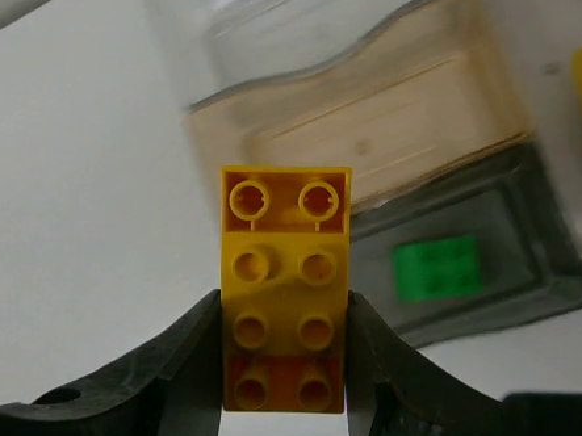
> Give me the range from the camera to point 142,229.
14.1 inches
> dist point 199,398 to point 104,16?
13.8 inches
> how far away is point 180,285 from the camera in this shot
13.7 inches
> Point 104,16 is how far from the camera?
14.9 inches
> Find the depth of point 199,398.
4.1 inches
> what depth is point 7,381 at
15.1 inches
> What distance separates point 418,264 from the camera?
11.2 inches
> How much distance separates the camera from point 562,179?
11.3 inches
